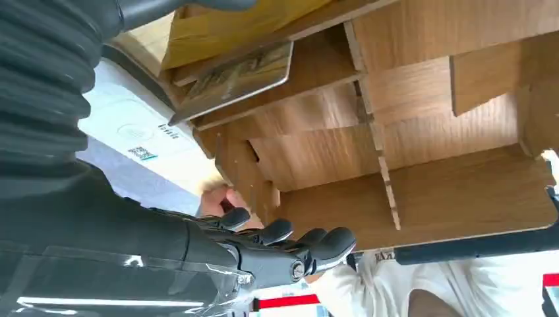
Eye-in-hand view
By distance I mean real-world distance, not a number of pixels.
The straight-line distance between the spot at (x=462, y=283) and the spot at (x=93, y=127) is 77.8 cm.
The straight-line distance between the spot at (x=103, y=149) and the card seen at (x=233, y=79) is 207.6 cm.
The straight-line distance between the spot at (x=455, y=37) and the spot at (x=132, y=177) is 245.3 cm.
